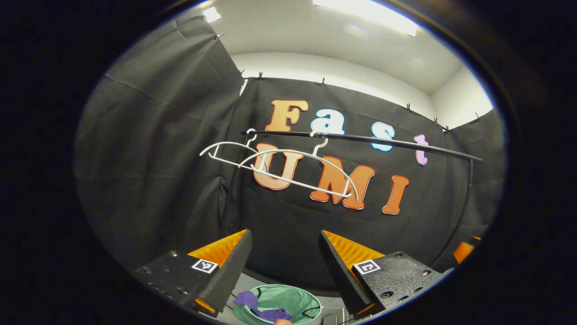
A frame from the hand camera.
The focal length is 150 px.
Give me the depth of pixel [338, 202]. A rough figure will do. That's 75 centimetres.
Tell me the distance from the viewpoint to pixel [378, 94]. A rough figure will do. Somewhere near 85 centimetres.
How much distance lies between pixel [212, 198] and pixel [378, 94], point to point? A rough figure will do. 153 centimetres or so.
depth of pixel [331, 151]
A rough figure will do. I'd say 79 centimetres.
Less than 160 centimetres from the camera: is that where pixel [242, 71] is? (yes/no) yes
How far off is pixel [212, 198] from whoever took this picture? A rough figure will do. Maybe 86 centimetres.
